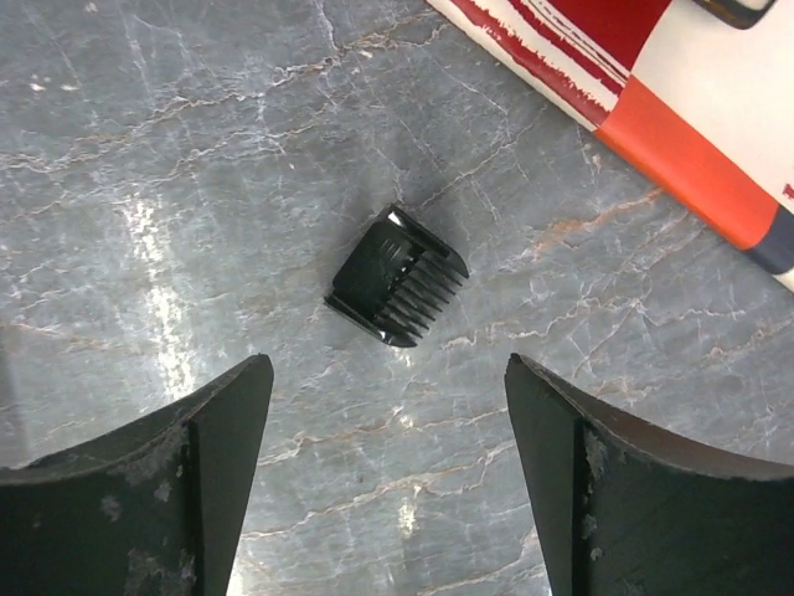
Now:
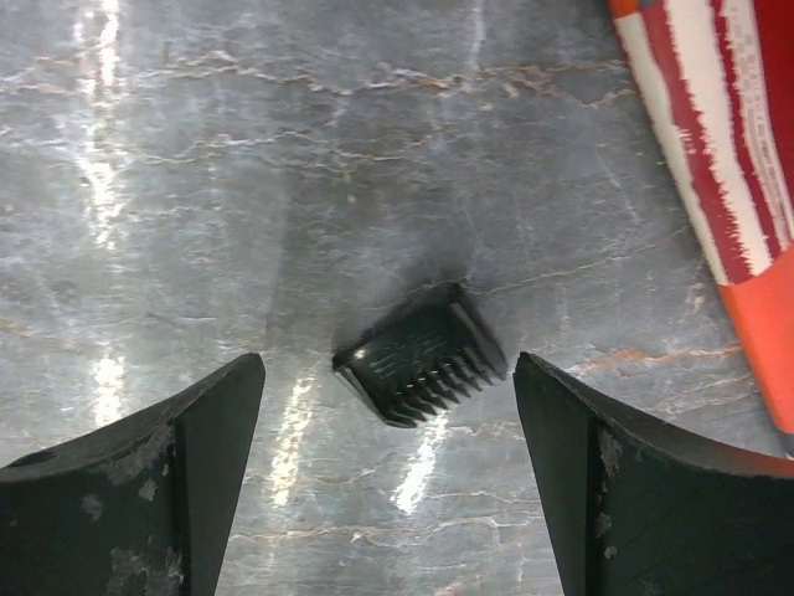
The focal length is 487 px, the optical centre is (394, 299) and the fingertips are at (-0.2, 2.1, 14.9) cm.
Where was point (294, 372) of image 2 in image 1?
[301, 323]
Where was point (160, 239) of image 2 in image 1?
[174, 239]
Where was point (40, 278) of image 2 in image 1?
[104, 297]
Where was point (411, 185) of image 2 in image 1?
[328, 142]
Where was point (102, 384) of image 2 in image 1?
[164, 378]
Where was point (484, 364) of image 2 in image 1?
[446, 266]
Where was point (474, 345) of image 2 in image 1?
[429, 250]
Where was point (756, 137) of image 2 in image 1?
[546, 15]
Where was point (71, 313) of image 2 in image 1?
[130, 320]
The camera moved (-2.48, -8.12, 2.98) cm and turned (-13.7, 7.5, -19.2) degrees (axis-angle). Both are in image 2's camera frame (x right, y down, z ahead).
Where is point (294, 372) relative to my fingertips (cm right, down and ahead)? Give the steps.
Same point in image 1: (301, 323)
Lens distortion: small
Corrected for the turn = (301, 323) rotated by (13.7, -7.5, 19.2) degrees = (248, 161)
Parallax in y = 161 − 372 = -211 px
Pixels from centre = 161 − 299 = -138 px
Depth = (focal length × move down − pixels from centre × move ahead) ÷ parallax = (487 × (-8.12) − (-138) × 2.98) ÷ (-211) = (-3954.44 − (-411.24)) ÷ (-211) = -3543.2 ÷ (-211) = 16.8 cm
Right of the camera = (x − centre x) × depth ÷ focal length = (294 − 394) × 16.8 ÷ 487 = -3.4 cm
Down from the camera = (y − centre y) × depth ÷ focal length = (372 − 299) × 16.8 ÷ 487 = 2.5 cm
From the fingertips = (right, down, depth) − fingertips = (-3.4, 2.5, 16.8) − (-0.2, 2.1, 14.9) = (-3.2, 0.4, 1.9) cm
Between the fingers? maybe
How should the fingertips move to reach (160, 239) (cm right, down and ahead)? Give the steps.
Same point in image 1: (174, 239)
Lens distortion: small
Corrected for the turn = (174, 239) rotated by (13.7, -7.5, 19.2) degrees = (129, 13)
Parallax in y = 13 − 239 = -226 px
Pixels from centre = 13 − 299 = -286 px
Depth = (focal length × move down − pixels from centre × move ahead) ÷ parallax = (487 × (-8.12) − (-286) × 2.98) ÷ (-226) = (-3954.44 − (-852.28)) ÷ (-226) = -3102.16 ÷ (-226) = 13.7 cm
Right of the camera = (x − centre x) × depth ÷ focal length = (160 − 394) × 13.7 ÷ 487 = -6.6 cm
Down from the camera = (y − centre y) × depth ÷ focal length = (239 − 299) × 13.7 ÷ 487 = -1.7 cm
From the fingertips = (right, down, depth) − fingertips = (-6.6, -1.7, 13.7) − (-0.2, 2.1, 14.9) = (-6.4, -3.8, -1.2) cm
Between the fingers? no
